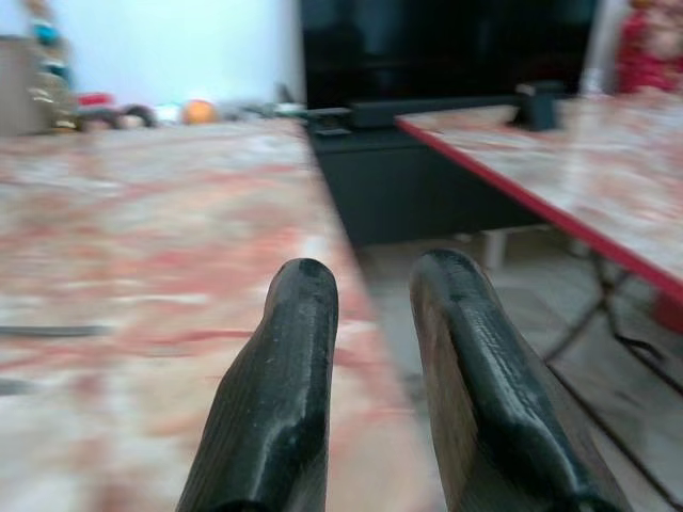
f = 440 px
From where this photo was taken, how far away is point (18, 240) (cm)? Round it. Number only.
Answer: 44
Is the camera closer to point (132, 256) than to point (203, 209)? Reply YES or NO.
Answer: YES
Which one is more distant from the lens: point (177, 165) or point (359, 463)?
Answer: point (177, 165)
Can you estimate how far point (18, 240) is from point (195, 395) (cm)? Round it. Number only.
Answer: 33
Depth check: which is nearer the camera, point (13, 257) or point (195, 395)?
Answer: point (195, 395)
